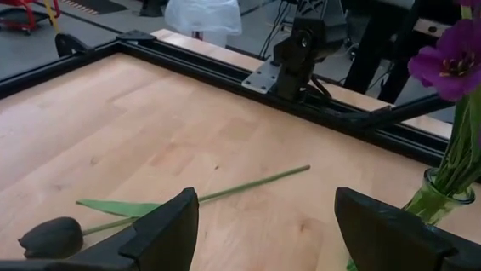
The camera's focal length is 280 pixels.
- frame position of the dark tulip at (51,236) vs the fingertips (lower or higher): Lower.
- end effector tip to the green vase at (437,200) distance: 6.1 inches.
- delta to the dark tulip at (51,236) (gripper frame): 6.6 inches left, 3.4 inches down and 3.7 inches forward.
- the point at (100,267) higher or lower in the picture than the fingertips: Lower.
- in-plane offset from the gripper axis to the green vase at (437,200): 5.1 inches right and 1.6 inches down.
